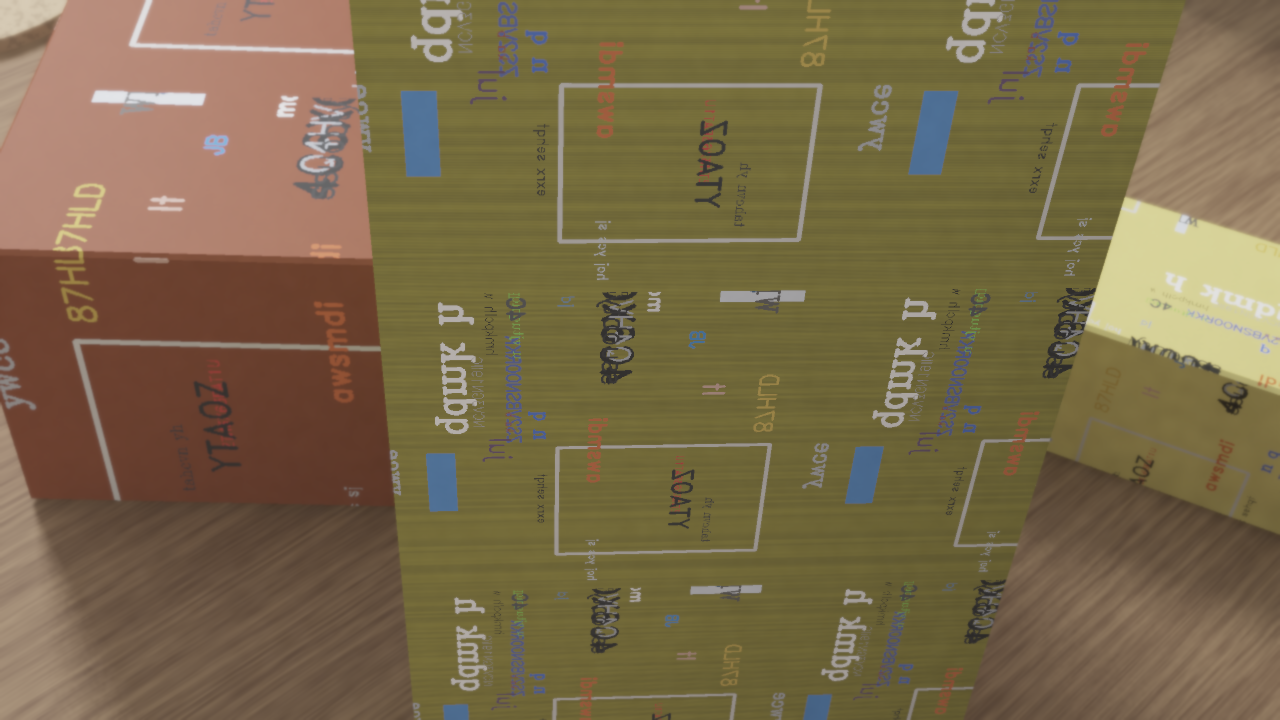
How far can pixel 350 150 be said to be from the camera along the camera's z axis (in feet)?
1.00

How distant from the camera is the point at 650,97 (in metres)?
0.17

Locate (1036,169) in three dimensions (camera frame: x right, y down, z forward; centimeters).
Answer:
(4.4, -2.1, 18.3)

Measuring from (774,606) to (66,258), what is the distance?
0.14 metres

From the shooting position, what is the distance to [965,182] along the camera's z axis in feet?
0.60

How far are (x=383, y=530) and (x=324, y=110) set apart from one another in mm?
81

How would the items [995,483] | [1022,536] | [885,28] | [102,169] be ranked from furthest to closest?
[1022,536] > [102,169] > [995,483] > [885,28]

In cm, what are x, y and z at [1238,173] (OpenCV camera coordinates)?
(15.1, -4.7, 41.8)

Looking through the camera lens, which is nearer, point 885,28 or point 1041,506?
point 885,28

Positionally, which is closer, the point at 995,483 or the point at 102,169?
the point at 995,483

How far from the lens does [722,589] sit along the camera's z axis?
23.1 centimetres

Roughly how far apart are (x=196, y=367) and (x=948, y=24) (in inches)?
6.88

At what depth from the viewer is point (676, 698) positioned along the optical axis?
0.25 meters

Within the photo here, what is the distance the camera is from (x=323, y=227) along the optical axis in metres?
0.29

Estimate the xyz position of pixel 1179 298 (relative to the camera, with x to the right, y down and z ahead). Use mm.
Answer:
(106, -12, 327)

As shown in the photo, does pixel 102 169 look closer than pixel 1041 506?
Yes

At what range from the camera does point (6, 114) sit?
41.4cm

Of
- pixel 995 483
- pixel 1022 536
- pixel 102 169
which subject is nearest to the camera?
pixel 995 483

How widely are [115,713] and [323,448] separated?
0.197 feet

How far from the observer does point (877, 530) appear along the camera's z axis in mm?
224

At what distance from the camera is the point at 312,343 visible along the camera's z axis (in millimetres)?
295

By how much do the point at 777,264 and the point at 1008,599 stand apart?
0.15 meters
